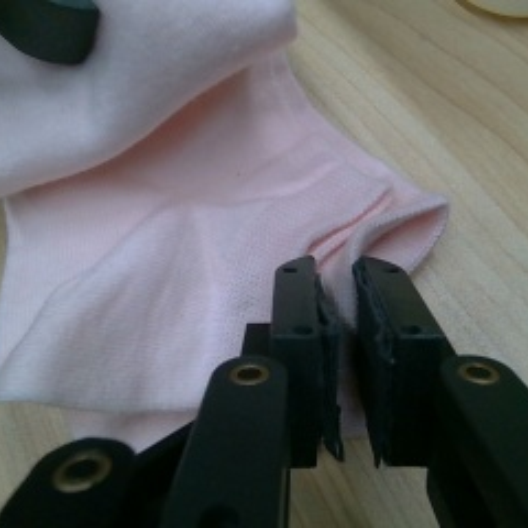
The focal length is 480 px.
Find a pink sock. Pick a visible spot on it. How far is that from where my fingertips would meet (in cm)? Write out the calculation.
Where the fingertips would meet: at (334, 291), depth: about 11.2 cm
Pink sock: at (152, 238), depth: about 10.1 cm
Ahead = object depth - fingertip depth = 10.1 - 11.2 = -1.1 cm
Right of the fingertips: about -3.9 cm
Down from the fingertips: about -1.2 cm
Total distance = sqrt(ahead^2 + right^2 + down^2) = sqrt((-1.1)^2 + (-3.9)^2 + (-1.2)^2) = 4.2 cm
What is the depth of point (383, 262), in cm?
8.6
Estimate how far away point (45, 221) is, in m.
0.109
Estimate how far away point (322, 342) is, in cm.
7.0
